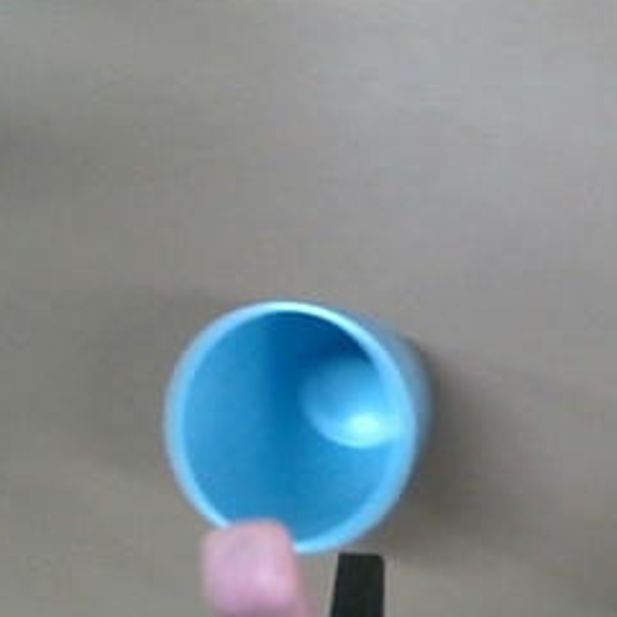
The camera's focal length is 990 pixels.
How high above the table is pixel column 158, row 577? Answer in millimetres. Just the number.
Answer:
0
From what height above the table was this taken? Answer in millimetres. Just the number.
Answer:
406
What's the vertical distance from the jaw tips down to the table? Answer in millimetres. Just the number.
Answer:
247
